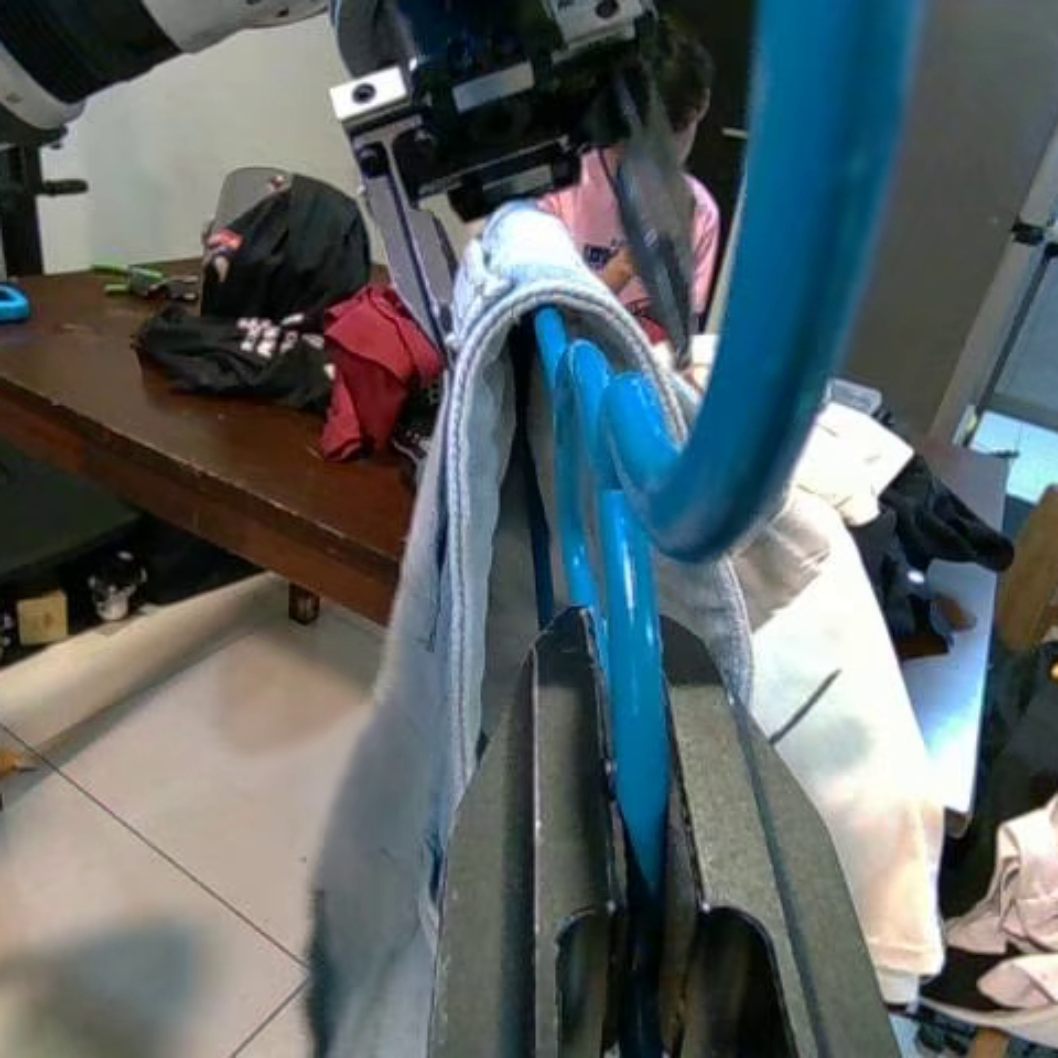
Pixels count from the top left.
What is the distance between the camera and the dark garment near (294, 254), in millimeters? 801 mm
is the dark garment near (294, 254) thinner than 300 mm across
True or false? true
